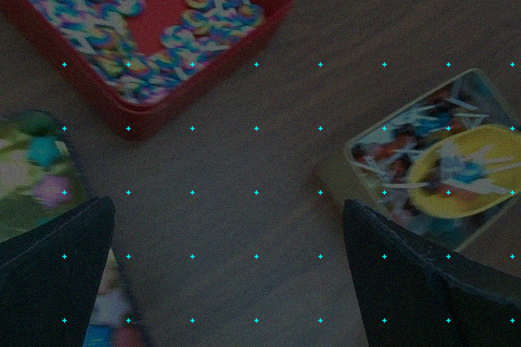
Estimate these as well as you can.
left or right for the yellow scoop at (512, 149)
right

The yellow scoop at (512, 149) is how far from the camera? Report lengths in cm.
33.0

